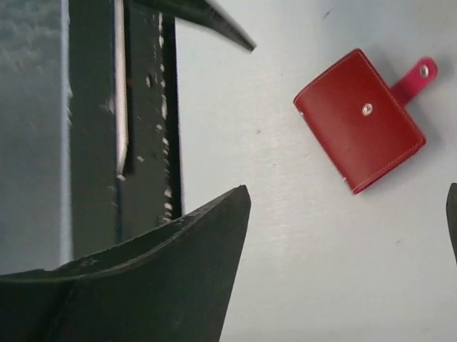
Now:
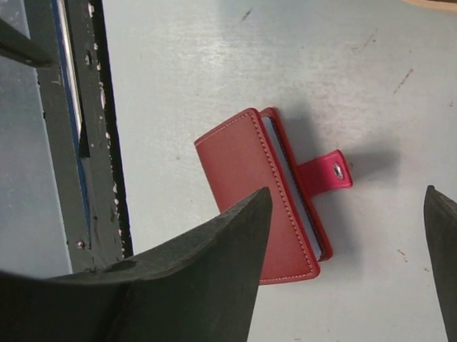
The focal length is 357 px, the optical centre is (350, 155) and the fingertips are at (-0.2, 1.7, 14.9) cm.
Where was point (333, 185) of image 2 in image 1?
[421, 88]
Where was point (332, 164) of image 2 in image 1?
[420, 68]
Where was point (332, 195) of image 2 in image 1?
[418, 100]
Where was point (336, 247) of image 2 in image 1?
[427, 136]
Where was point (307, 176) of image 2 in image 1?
[396, 93]
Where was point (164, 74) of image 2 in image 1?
[245, 70]
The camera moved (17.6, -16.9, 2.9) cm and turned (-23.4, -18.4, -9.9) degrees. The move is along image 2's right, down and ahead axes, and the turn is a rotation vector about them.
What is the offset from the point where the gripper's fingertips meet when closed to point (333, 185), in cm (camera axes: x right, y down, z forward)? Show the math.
In image 1: (421, 88)
Lens distortion: small
Corrected for the turn = (421, 88) rotated by (23.4, 18.4, 9.9) degrees = (614, -80)
Shift in x = 614 − 333 = 281 px
Pixels from centre = 614 − 350 = 264 px
Depth = (focal length × move right − pixels from centre × move ahead) ÷ shift = (357 × 17.6 − 264 × 2.9) ÷ 281 = (6283.2 − 765.6) ÷ 281 = 5517.6 ÷ 281 = 19.6 cm
Right of the camera = (x − centre x) × depth ÷ focal length = (333 − 350) × 19.6 ÷ 357 = -0.9 cm
Down from the camera = (y − centre y) × depth ÷ focal length = (185 − 155) × 19.6 ÷ 357 = 1.6 cm
Offset = (right, down, depth) − fingertips = (-0.9, 1.6, 19.6) − (-0.2, 1.7, 14.9) = (-0.7, -0.1, 4.7) cm
Between the fingers? no
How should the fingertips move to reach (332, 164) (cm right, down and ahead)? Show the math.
In image 1: (420, 68)
Lens distortion: small
Corrected for the turn = (420, 68) rotated by (23.4, 18.4, 9.9) degrees = (624, -113)
Shift in x = 624 − 332 = 292 px
Pixels from centre = 624 − 350 = 274 px
Depth = (focal length × move right − pixels from centre × move ahead) ÷ shift = (357 × 17.6 − 274 × 2.9) ÷ 292 = (6283.2 − 794.6) ÷ 292 = 5488.6 ÷ 292 = 18.8 cm
Right of the camera = (x − centre x) × depth ÷ focal length = (332 − 350) × 18.8 ÷ 357 = -0.9 cm
Down from the camera = (y − centre y) × depth ÷ focal length = (164 − 155) × 18.8 ÷ 357 = 0.5 cm
Offset = (right, down, depth) − fingertips = (-0.9, 0.5, 18.8) − (-0.2, 1.7, 14.9) = (-0.7, -1.2, 3.9) cm
Between the fingers? no
